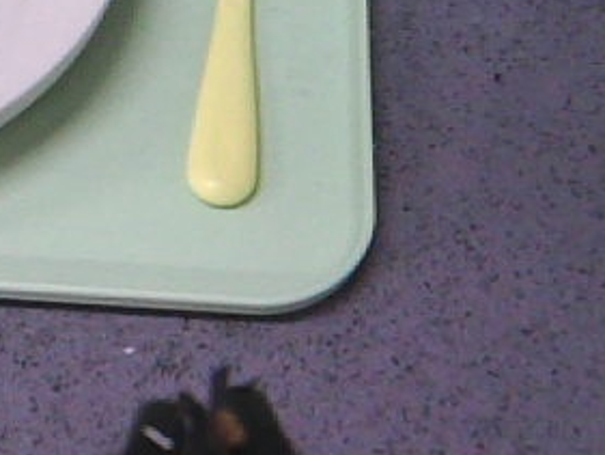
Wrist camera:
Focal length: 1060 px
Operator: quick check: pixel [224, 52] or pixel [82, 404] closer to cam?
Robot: pixel [82, 404]
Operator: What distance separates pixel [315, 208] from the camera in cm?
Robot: 32.8 centimetres
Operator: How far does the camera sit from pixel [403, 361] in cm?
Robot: 30.3 centimetres
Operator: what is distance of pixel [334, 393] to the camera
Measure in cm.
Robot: 29.5 centimetres
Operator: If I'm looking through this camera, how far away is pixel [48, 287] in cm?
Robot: 29.0 centimetres
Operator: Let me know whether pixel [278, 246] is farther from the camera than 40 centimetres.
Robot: no
